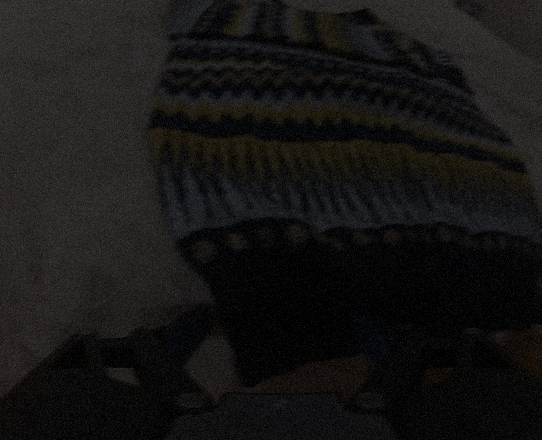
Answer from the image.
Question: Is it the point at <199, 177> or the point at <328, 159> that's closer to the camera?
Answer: the point at <199, 177>

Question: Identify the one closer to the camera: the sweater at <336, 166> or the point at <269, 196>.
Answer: the point at <269, 196>

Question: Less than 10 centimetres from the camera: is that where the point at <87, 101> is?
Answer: no

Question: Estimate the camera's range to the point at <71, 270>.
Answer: 13.3 centimetres

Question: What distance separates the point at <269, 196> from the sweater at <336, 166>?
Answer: 6.5 centimetres

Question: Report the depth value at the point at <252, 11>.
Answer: 31.6 centimetres

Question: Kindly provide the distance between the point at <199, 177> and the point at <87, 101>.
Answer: 14.0 centimetres

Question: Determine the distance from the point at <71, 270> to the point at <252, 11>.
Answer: 35.3 centimetres

